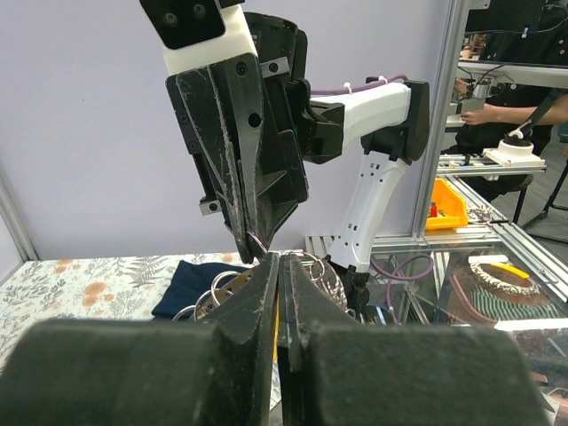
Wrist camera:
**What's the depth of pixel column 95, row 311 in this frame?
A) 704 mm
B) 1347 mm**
A) 704 mm

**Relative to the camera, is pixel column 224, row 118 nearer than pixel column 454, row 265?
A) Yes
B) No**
A) Yes

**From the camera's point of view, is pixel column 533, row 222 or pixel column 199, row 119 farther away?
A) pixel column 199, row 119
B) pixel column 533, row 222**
B) pixel column 533, row 222

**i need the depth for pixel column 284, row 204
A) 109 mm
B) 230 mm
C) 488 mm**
B) 230 mm

